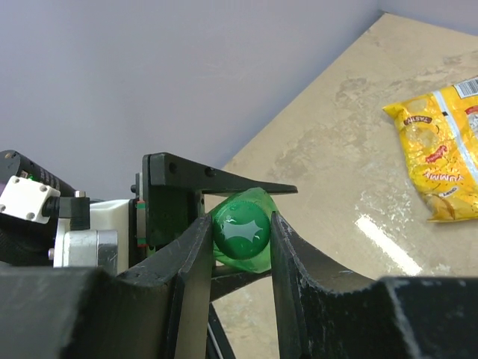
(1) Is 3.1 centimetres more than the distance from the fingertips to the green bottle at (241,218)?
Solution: yes
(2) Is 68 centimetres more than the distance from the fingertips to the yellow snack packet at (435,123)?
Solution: yes
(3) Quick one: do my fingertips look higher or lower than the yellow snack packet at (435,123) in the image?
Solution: lower
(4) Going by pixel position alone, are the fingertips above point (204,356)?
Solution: yes
